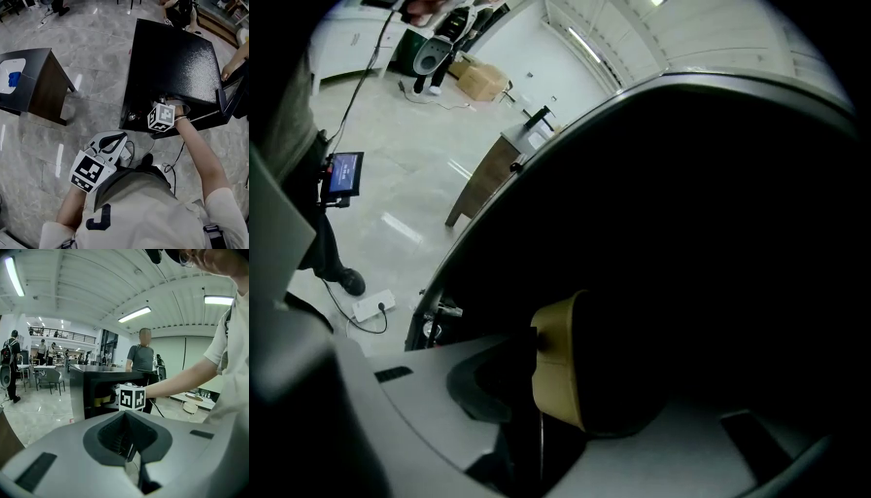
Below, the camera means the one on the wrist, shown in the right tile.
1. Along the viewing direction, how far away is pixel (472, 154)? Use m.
~1.381m
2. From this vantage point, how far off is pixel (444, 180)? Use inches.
~40.2in
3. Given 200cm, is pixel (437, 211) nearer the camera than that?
Yep
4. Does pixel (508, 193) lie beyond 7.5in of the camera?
Nope
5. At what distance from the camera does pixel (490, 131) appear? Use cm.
~179.6cm
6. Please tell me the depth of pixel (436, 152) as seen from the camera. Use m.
~1.004m
